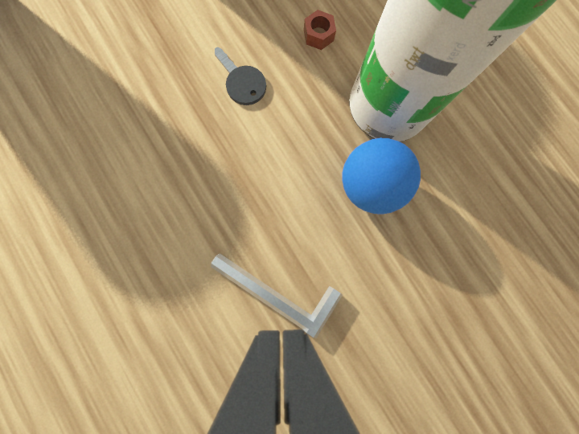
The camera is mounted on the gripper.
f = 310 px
Prompt: What's the camera's distance to the hex key at [277, 299] (millimetres)? Just the number.
Response: 180

Prompt: I'm trying to figure out if the ball at [381, 176] or the nut at [322, 23] is closer to the camera. Which?
Response: ball

Prompt: Camera distance of point [513, 284] (millimetres)? Just the number.
Response: 193

Prompt: Tell me the distance from the viewpoint to the can at [431, 59]. Measure in millimetres. Just the number.
Response: 123

Prompt: Looking at this photo, what's the depth of point [205, 66] (millimetres)? Just the number.
Response: 209

Prompt: In the actual world, the can at [431, 59] is how far from the nut at [322, 23] (millimetres)? Just the number.
Response: 117

